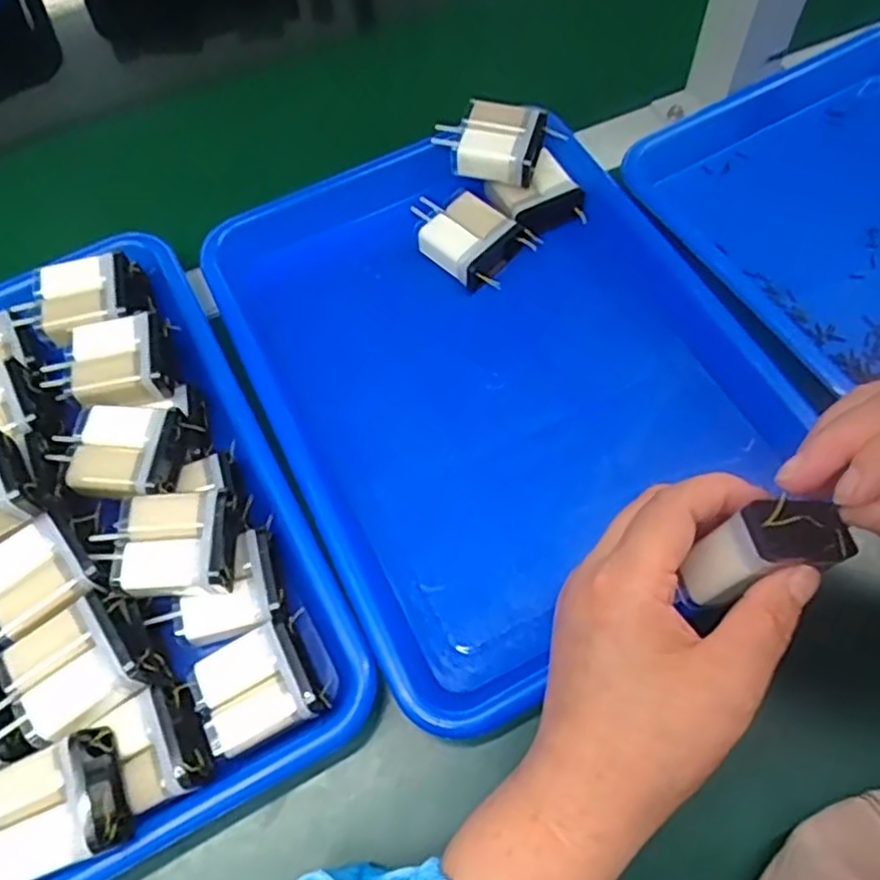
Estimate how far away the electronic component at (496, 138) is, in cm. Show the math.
Edge pixels: (430, 138), (544, 138)
Actual size ≈ 7.0 cm
Apparent size = 544 - 430 = 114 px
Focal length ≈ 720 px
Distance = focal length * actual size / apparent size = 720 * 7.0 / 114 = 44.2 cm
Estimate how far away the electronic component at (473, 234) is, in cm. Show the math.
Edge pixels: (419, 197), (506, 263)
Actual size ≈ 6.7 cm
Apparent size = sqrt((506 - 419)^2 + (263 - 197)^2) = 109 px
Distance = focal length * actual size / apparent size = 720 * 6.7 / 109 = 44.3 cm
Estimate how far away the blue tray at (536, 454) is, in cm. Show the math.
Edge pixels: (296, 194), (537, 707)
Actual size ≈ 31.9 cm
Apparent size = sqrt((537 - 296)^2 + (707 - 194)^2) = 567 px
Distance = focal length * actual size / apparent size = 720 * 31.9 / 567 = 40.5 cm
